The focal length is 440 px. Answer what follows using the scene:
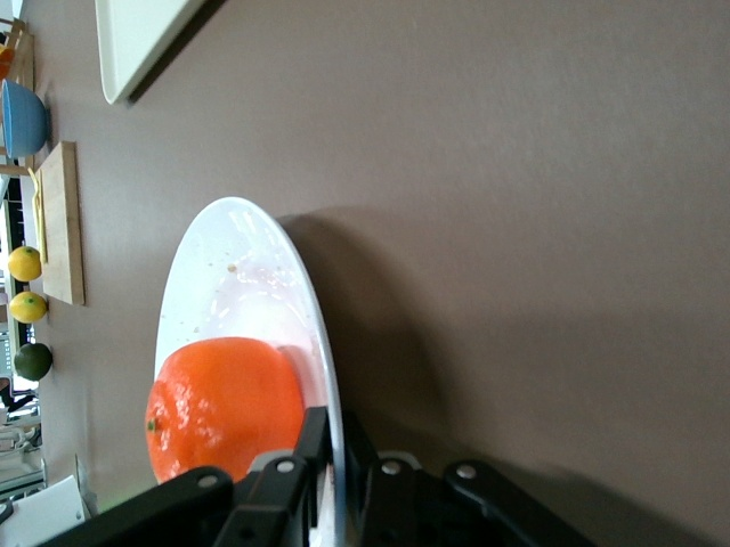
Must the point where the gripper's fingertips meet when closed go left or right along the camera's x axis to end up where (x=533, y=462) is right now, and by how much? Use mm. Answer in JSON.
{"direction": "right", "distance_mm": 63}

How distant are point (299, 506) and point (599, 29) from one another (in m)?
0.144

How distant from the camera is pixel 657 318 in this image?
0.111 m

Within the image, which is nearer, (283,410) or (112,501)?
(283,410)

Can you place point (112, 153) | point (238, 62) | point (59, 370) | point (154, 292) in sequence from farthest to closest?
point (59, 370) → point (112, 153) → point (154, 292) → point (238, 62)

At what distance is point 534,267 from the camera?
0.440ft

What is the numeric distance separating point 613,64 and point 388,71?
8.5 centimetres

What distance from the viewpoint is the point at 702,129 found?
102mm

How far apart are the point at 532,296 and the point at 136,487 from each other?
0.532 meters

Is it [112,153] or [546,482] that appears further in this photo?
[112,153]

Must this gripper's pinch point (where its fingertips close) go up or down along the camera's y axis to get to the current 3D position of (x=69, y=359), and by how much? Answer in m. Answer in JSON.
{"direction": "down", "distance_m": 0.094}

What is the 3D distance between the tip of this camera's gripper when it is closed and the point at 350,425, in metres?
0.022

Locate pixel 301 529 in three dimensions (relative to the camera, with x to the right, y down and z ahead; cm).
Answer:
(-1.7, 6.4, 10.9)

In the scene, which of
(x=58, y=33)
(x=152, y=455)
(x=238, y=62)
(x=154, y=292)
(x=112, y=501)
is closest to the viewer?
(x=152, y=455)

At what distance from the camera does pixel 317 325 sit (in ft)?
0.481

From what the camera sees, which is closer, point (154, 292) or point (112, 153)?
point (154, 292)

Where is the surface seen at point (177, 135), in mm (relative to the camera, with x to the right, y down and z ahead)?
(-147, -109, 339)

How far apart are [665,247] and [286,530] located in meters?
0.110

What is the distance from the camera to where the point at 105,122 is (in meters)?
0.502

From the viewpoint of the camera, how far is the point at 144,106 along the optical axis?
39.6 centimetres

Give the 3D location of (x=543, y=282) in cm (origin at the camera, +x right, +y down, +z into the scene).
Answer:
(5.3, 0.2, 13.2)

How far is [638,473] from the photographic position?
0.116m

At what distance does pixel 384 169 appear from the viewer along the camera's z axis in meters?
0.178

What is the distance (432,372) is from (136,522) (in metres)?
0.104

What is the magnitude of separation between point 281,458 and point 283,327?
0.101 meters

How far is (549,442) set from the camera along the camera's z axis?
134 millimetres

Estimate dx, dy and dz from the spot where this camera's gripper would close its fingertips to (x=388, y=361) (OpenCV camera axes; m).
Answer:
(0.019, -0.024, 0.019)
